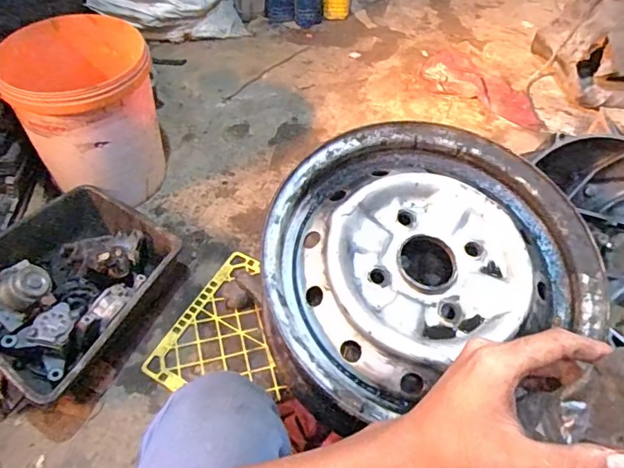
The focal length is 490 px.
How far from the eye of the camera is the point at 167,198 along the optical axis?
1.18 meters

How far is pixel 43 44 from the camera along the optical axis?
3.232 ft

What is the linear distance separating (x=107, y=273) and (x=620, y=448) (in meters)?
0.85

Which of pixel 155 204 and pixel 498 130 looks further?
pixel 498 130

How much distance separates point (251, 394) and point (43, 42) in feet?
3.04

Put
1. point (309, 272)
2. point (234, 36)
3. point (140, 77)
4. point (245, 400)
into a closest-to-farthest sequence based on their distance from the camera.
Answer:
point (245, 400) < point (309, 272) < point (140, 77) < point (234, 36)

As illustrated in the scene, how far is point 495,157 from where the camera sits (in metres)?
0.59

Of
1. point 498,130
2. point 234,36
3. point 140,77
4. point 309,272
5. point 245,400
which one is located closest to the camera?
point 245,400

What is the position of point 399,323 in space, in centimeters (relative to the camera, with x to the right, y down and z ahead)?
(8.8, 8.9, 50.8)

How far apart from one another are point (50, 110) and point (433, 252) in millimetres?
735

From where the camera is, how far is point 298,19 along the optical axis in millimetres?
1712

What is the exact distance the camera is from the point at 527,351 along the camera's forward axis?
30.9 centimetres

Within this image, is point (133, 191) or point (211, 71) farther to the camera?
point (211, 71)

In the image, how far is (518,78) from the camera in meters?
1.54

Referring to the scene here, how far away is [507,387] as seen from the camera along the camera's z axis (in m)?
0.30

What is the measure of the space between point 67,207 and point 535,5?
1.82 m

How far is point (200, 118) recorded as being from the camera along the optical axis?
4.493ft

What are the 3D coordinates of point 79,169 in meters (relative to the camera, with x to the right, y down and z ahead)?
(-0.488, -0.137, 1.001)

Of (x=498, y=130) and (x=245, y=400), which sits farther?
(x=498, y=130)

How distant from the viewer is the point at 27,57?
38.39 inches

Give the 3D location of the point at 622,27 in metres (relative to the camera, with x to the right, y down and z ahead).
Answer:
(0.864, -0.577, 1.356)

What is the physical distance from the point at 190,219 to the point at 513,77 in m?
1.11

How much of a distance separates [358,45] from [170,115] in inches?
27.98
